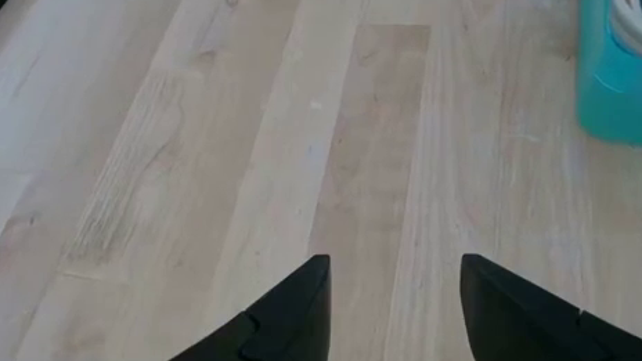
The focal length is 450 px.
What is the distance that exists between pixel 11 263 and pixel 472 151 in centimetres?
27.0

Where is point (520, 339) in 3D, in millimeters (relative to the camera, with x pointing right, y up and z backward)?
(34, -27, -72)

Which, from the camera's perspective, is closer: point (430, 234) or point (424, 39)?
point (430, 234)

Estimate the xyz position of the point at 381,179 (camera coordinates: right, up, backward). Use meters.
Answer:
(0.034, 0.001, -0.247)

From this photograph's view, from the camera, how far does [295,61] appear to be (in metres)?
0.299

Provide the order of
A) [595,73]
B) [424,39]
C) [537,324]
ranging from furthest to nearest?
[424,39]
[595,73]
[537,324]

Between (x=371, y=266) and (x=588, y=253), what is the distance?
0.106m

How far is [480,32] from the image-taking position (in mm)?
281

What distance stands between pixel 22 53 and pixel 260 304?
0.369 m

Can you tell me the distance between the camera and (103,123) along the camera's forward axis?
30.6 cm

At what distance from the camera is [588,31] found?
22.8 centimetres

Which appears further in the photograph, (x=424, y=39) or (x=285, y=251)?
(x=424, y=39)

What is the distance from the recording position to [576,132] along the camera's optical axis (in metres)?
0.237

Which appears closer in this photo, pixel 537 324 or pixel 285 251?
pixel 537 324

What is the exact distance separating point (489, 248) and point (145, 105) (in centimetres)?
23.3

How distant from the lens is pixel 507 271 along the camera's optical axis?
91 millimetres

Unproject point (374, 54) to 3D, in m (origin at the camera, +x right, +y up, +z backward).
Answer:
(0.035, 0.081, -0.289)

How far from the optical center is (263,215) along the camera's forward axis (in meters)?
0.251

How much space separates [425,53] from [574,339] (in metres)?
0.245

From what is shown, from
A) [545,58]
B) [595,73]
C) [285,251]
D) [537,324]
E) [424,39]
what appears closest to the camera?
[537,324]

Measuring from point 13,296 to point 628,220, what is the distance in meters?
0.329

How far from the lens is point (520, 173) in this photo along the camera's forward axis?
0.762 feet

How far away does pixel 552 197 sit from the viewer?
222mm
